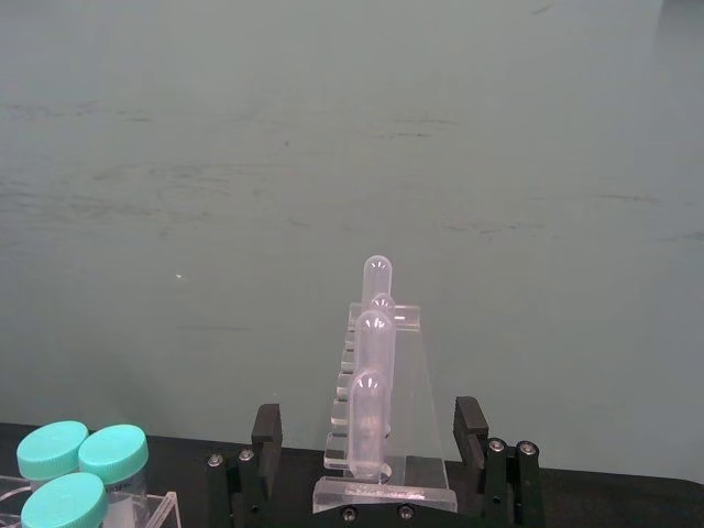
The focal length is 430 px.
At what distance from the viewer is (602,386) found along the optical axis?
66.4 centimetres

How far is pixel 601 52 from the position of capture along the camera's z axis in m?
0.512

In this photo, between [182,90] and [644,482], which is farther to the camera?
[182,90]

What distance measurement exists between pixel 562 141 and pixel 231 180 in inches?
17.23

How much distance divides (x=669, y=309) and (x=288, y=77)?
0.615 m

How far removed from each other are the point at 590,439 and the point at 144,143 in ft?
2.692

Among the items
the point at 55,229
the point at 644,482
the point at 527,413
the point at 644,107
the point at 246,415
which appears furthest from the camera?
the point at 246,415

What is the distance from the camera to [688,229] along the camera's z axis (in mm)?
574

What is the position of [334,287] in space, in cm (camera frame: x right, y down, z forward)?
(-2.2, 3.3, 64.0)

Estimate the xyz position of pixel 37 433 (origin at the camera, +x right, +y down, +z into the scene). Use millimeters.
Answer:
(-178, 97, 246)

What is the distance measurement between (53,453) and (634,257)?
2.181 feet

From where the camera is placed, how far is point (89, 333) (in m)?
0.704

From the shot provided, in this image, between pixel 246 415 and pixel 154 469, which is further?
pixel 246 415

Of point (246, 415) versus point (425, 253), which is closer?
point (425, 253)

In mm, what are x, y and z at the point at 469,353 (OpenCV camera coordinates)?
(182, 135, 660)

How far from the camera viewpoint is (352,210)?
0.595 m

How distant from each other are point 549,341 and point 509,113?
33.4 centimetres

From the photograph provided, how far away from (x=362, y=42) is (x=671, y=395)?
0.688m

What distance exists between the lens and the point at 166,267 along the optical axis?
654 mm

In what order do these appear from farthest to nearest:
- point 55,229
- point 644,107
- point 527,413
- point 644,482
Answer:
point 527,413, point 55,229, point 644,107, point 644,482

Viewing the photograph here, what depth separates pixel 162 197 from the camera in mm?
615

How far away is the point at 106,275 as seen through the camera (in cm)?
66.6

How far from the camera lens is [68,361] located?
0.726 m
